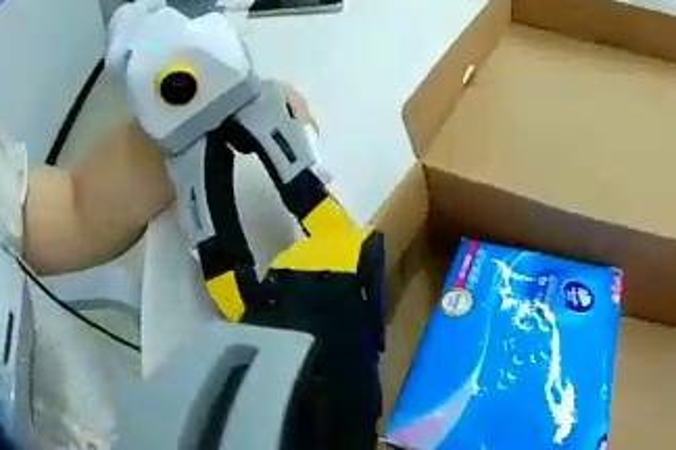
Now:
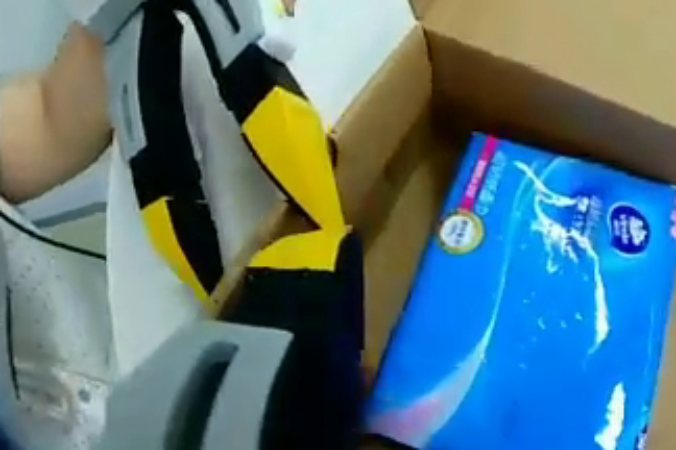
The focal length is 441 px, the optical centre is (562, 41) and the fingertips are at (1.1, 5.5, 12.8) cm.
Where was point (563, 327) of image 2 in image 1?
[533, 362]
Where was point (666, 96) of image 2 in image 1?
[602, 200]
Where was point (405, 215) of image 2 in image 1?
[410, 306]
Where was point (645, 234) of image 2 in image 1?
[591, 299]
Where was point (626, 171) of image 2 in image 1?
[575, 260]
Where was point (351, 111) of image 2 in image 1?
[373, 222]
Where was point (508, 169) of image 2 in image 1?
[487, 262]
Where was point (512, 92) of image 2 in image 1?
[488, 208]
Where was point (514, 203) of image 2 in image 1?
[492, 282]
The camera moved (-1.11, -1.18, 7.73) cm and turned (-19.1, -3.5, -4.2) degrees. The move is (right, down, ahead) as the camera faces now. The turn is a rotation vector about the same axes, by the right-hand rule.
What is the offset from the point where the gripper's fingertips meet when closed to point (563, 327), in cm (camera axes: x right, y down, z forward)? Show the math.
Same point in image 1: (533, 362)
Lens distortion: too large to triangulate
Depth by eye ≈ 13.0 cm
Right of the camera ≈ 0.0 cm
Down from the camera ≈ 10.0 cm
From the fingertips = (right, down, depth) - fingertips = (0.0, 10.0, 13.0) - (1.1, 5.5, 12.8) = (-1.1, 4.5, 0.2) cm
If I closed now, would that point be between the fingertips? no
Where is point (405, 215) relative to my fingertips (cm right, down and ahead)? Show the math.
Same point in image 1: (410, 306)
Lens distortion: too large to triangulate
Depth by eye ≈ 20.0 cm
Right of the camera ≈ -7.9 cm
Down from the camera ≈ 8.8 cm
From the fingertips = (right, down, depth) - fingertips = (-7.9, 8.8, 20.0) - (1.1, 5.5, 12.8) = (-9.0, 3.3, 7.2) cm
If I closed now, would that point be between the fingertips? no
